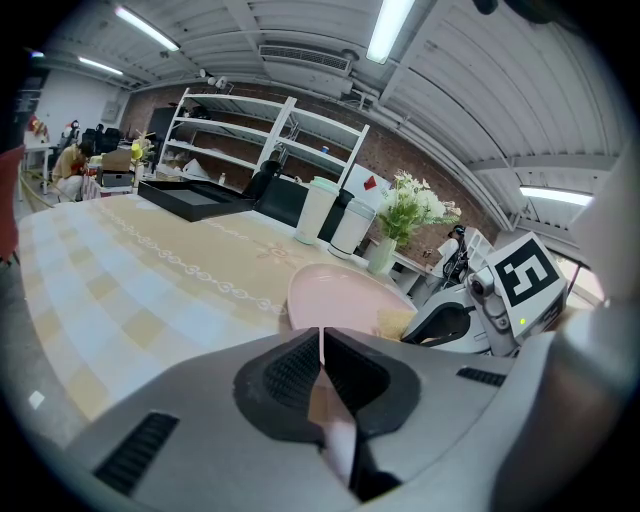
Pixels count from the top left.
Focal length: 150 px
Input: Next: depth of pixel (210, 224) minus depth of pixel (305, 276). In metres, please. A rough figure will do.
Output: I'd say 0.06 m.
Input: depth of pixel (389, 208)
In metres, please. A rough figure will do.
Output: Roughly 0.38 m from the viewpoint.
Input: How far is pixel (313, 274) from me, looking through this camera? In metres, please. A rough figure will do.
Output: About 0.24 m from the camera.
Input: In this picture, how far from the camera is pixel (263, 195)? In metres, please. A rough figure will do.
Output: Maybe 1.27 m.
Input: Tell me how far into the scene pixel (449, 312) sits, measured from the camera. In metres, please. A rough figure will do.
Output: That's 0.15 m.
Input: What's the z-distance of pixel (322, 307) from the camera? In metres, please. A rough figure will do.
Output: 0.20 m from the camera.
